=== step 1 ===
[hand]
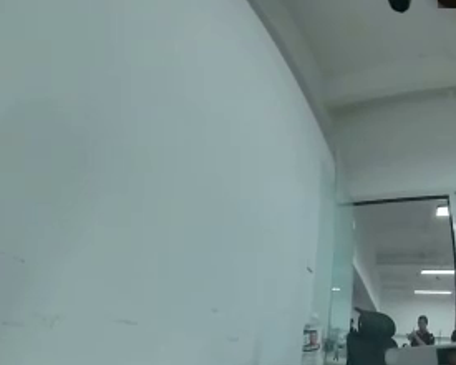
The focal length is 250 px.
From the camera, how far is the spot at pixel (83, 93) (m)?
0.50

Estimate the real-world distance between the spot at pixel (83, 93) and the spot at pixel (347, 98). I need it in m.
2.81

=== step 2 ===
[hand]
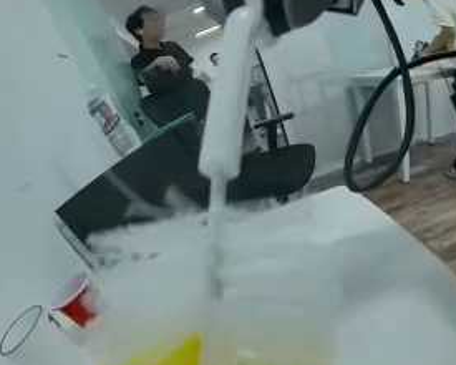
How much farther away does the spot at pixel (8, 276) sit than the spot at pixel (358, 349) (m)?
0.20

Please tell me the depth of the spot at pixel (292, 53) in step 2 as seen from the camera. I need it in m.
2.05

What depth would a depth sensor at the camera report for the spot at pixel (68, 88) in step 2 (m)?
0.96

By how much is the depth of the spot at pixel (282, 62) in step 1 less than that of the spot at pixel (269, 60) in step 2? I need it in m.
0.51

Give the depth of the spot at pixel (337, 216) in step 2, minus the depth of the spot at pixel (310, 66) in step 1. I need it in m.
-2.18

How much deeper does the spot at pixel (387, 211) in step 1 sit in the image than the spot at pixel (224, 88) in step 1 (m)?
1.30

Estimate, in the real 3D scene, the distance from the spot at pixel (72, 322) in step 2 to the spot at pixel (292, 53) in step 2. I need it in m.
2.27

